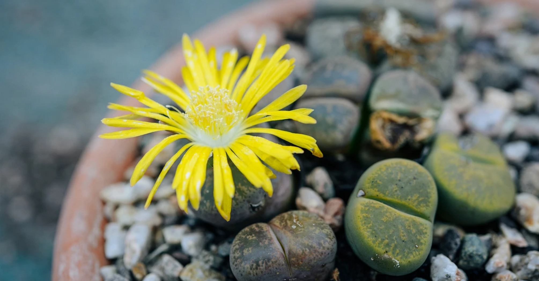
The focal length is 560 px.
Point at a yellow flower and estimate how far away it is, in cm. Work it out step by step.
Pixel: (218, 122)
Endpoints: (101, 136), (311, 109)
Size in the image = √((311 - 101)² + (136 - 109)²) = 212 px
Actual size ≈ 5.0 cm
Distance from the camera = focal length × actual size / size in the image = 560 × 5.0 / 212 = 13.2 cm
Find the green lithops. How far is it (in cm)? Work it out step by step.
Pixel: (392, 216)
Endpoints: (385, 273), (399, 158)
Size in the image = √((399 - 385)² + (273 - 158)²) = 116 px
Actual size ≈ 2.6 cm
Distance from the camera = focal length × actual size / size in the image = 560 × 2.6 / 116 = 12.6 cm
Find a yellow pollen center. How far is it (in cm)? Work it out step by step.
Pixel: (211, 113)
Endpoints: (211, 145), (213, 87)
Size in the image = √((213 - 211)² + (145 - 87)²) = 58 px
Actual size ≈ 1.4 cm
Distance from the camera = focal length × actual size / size in the image = 560 × 1.4 / 58 = 13.5 cm
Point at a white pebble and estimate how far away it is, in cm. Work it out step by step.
Pixel: (137, 244)
Endpoints: (128, 268), (144, 224)
Size in the image = √((144 - 128)² + (268 - 224)²) = 47 px
Actual size ≈ 1.2 cm
Distance from the camera = focal length × actual size / size in the image = 560 × 1.2 / 47 = 14.3 cm
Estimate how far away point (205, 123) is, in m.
0.133
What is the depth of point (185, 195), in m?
0.115
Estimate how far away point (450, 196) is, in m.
0.134
